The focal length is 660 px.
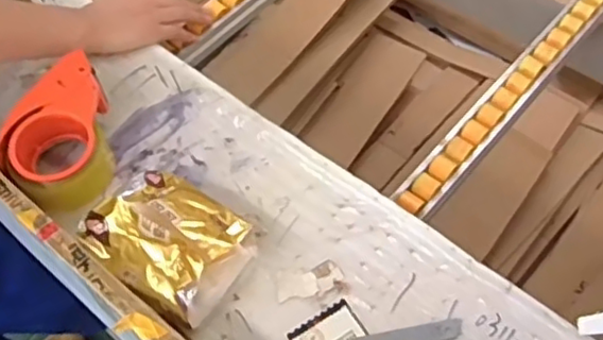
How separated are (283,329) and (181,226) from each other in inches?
5.09

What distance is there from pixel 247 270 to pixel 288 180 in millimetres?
106

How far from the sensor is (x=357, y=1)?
1.513m

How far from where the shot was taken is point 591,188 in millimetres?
1309

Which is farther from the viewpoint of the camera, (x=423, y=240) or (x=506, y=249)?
(x=506, y=249)

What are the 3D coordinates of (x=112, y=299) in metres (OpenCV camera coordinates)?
(-0.156, 0.106, 0.553)

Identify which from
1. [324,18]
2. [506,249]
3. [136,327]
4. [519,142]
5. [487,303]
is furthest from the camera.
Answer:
[324,18]

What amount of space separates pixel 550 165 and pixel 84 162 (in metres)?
0.988

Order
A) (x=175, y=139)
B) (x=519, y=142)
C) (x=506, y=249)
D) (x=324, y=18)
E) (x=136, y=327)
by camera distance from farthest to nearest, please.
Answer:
(x=324, y=18)
(x=519, y=142)
(x=506, y=249)
(x=175, y=139)
(x=136, y=327)

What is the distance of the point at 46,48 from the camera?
0.734 m

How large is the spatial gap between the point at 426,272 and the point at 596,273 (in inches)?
27.67

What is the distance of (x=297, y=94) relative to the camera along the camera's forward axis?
139.5 cm

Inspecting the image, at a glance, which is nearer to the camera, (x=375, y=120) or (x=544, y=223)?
(x=544, y=223)

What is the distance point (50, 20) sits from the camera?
0.740m

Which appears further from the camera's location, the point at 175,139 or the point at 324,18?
the point at 324,18

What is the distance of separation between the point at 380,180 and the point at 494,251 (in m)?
0.335

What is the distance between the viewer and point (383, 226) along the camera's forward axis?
0.639 metres

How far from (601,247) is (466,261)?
663 mm

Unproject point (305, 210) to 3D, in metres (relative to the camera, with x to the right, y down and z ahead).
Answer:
(0.004, 0.040, 0.657)

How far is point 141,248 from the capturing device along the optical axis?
60.4 centimetres

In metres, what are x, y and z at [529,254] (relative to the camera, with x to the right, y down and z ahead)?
(0.418, 0.155, 1.211)

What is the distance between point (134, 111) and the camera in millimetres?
737

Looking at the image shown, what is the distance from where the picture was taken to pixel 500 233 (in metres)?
1.191
